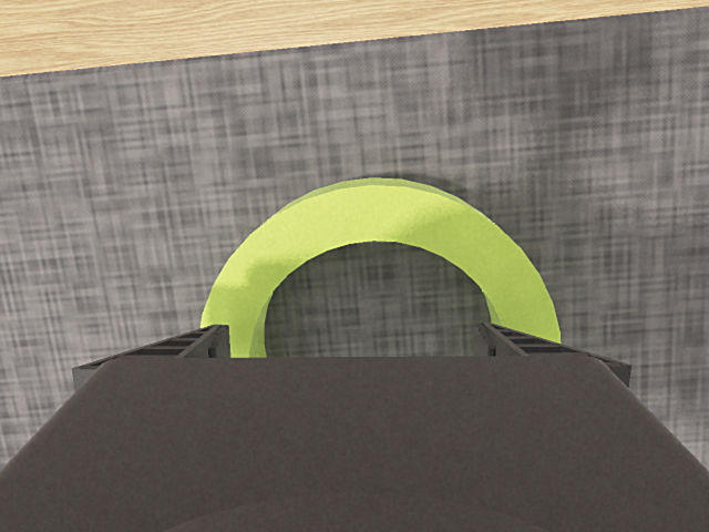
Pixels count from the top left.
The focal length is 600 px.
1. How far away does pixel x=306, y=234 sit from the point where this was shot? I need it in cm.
16.6 centimetres
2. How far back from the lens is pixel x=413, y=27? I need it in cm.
104.7 centimetres
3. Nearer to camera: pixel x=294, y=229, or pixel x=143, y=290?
pixel x=294, y=229
